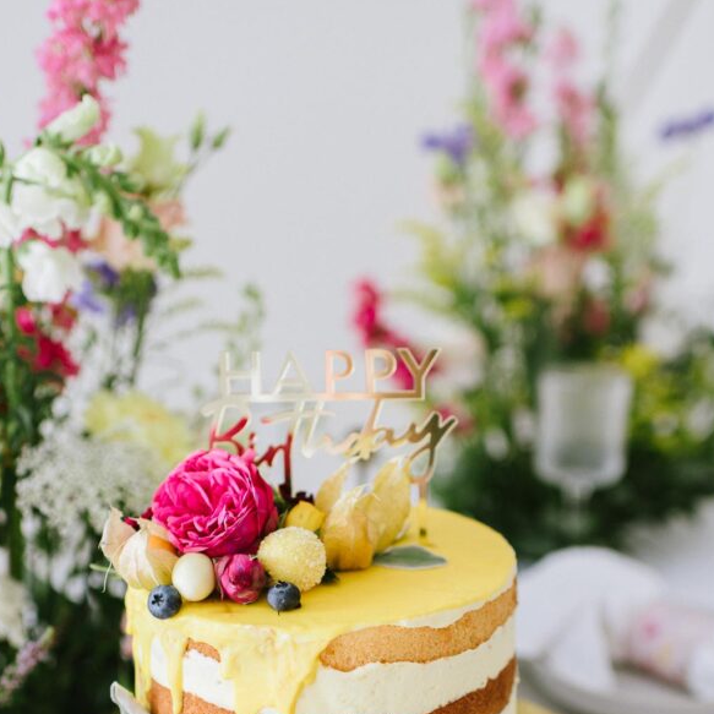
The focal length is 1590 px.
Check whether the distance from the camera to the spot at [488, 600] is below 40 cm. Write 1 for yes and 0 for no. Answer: 0
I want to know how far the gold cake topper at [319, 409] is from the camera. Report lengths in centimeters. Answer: 77.7 cm
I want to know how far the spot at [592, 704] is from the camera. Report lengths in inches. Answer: 37.8 in
